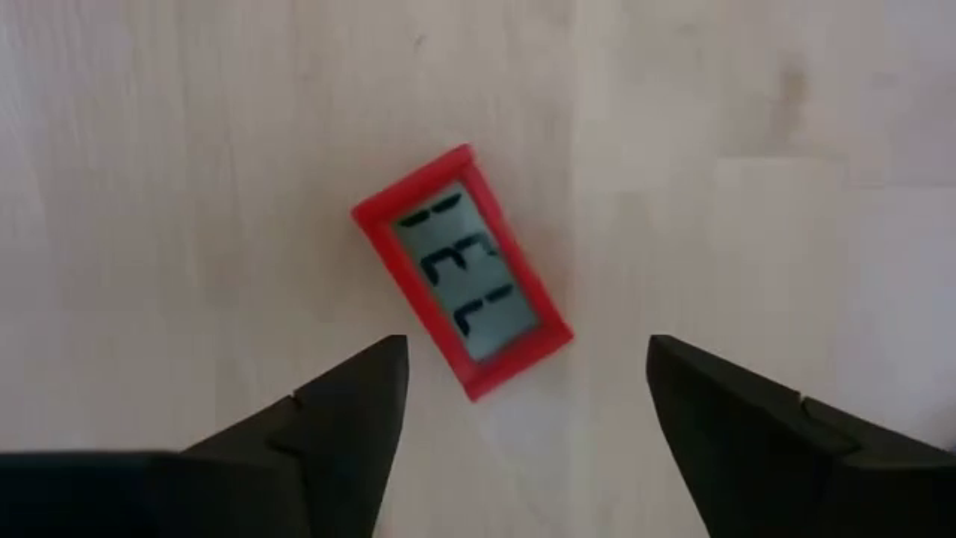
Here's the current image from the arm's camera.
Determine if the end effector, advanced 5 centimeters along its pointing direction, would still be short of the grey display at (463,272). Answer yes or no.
no

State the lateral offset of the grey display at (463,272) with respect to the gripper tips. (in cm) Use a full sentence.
Taken left-right from the claw, the grey display at (463,272) is located 1.5 centimeters left.

